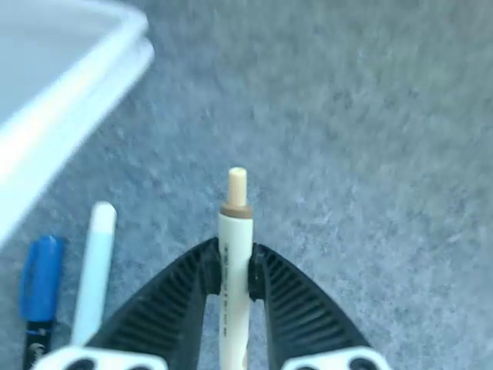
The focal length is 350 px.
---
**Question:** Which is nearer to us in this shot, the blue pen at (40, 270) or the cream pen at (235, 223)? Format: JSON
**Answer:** {"result": "cream pen"}

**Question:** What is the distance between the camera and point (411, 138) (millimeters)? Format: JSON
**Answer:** {"result_mm": 198}

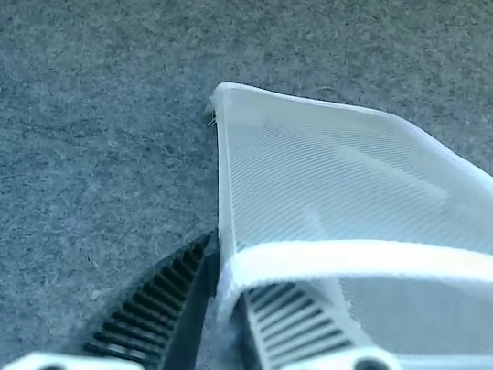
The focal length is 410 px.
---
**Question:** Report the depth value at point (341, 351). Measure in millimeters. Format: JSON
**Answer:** {"result_mm": 83}

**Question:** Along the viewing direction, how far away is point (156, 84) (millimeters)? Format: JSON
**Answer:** {"result_mm": 300}

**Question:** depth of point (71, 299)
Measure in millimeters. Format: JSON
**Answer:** {"result_mm": 253}

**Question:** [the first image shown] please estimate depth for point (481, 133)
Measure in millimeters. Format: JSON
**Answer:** {"result_mm": 200}

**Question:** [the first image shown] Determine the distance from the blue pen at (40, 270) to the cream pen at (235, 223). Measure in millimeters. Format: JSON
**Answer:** {"result_mm": 121}

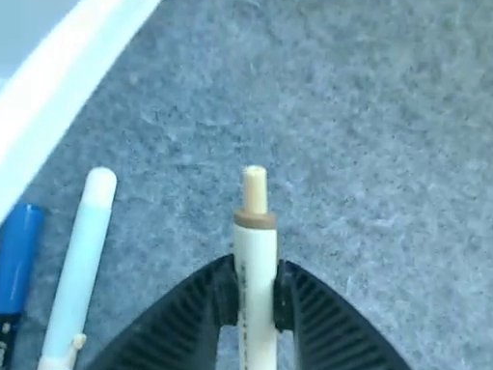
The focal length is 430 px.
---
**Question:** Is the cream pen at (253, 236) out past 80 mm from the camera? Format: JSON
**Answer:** {"result": true}

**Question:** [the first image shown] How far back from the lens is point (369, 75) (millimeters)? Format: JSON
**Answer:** {"result_mm": 205}

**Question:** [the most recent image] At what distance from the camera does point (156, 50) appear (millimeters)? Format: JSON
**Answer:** {"result_mm": 189}

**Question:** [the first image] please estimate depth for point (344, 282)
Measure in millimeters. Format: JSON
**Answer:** {"result_mm": 183}

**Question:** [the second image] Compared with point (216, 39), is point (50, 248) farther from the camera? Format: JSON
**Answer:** {"result": false}

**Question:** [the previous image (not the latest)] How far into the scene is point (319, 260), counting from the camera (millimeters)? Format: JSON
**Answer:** {"result_mm": 106}

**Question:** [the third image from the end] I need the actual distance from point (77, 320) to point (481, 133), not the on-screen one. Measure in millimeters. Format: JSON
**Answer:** {"result_mm": 239}

